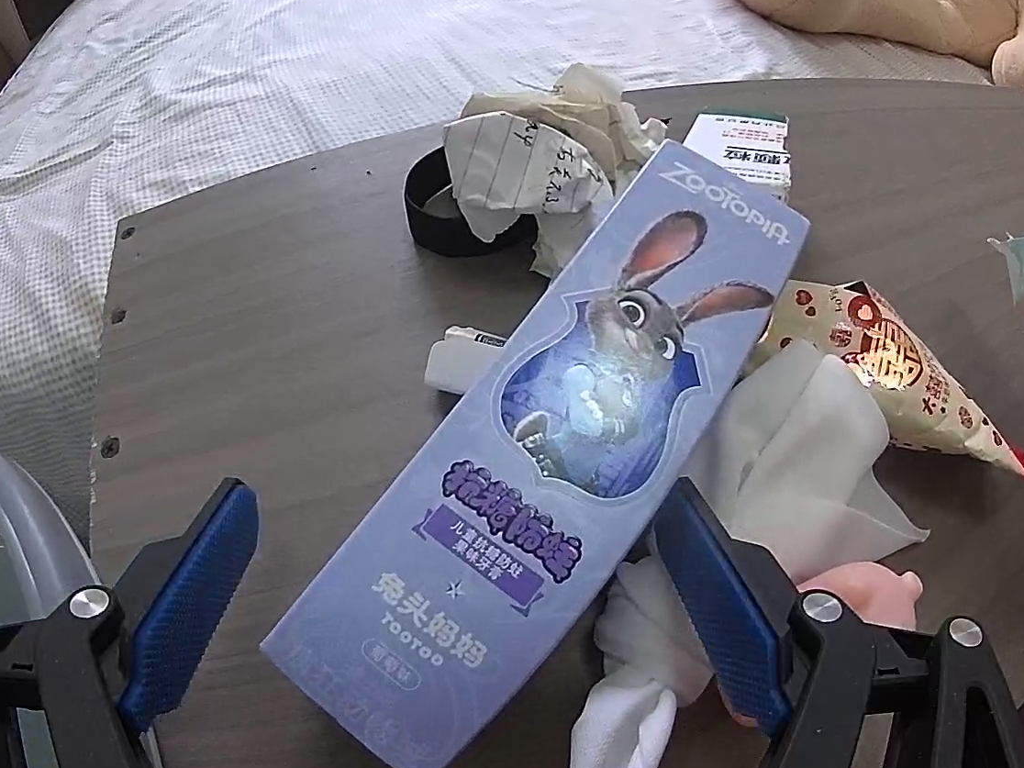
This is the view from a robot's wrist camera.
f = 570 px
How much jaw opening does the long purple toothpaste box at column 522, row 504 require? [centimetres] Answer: 4.2cm
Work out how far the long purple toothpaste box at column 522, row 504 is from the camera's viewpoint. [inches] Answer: 3.9in
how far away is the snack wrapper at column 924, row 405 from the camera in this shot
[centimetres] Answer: 11.5cm
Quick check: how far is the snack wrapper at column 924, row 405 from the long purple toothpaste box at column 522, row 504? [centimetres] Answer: 11.9cm
